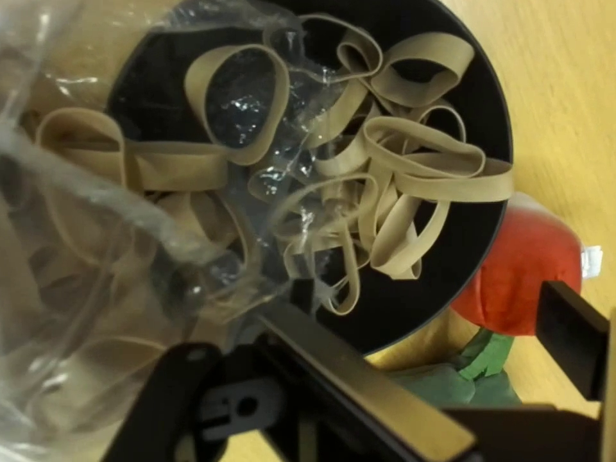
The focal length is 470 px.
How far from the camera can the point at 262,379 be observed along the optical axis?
0.111m

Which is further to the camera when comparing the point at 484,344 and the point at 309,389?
the point at 484,344

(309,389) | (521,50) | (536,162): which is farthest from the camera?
(536,162)

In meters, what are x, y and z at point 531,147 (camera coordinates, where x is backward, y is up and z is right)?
(-0.269, 0.049, 0.132)

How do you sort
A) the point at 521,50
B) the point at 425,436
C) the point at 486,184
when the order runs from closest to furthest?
the point at 425,436
the point at 486,184
the point at 521,50

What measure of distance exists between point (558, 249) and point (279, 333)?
0.179 metres

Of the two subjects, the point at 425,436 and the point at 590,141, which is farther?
the point at 590,141

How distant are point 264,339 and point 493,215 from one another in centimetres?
13.0

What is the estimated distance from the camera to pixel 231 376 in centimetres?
11.2

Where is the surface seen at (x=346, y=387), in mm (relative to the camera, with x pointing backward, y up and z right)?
(-89, -30, 7)

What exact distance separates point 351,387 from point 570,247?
193 millimetres

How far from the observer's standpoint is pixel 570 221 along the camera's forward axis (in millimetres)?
295

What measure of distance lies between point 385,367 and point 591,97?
21.3 centimetres

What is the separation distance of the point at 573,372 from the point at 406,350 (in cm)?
18.7

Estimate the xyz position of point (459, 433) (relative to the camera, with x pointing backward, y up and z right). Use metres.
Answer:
(-0.074, -0.032, 0.024)

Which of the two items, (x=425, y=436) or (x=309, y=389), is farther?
(x=309, y=389)

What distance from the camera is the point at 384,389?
0.089 m

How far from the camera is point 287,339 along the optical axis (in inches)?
4.50

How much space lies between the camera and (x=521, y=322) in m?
0.246

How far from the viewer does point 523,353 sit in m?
0.338

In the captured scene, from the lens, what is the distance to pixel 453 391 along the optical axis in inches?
11.74

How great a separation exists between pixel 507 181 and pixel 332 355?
11.2 centimetres

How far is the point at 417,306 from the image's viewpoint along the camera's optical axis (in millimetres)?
235
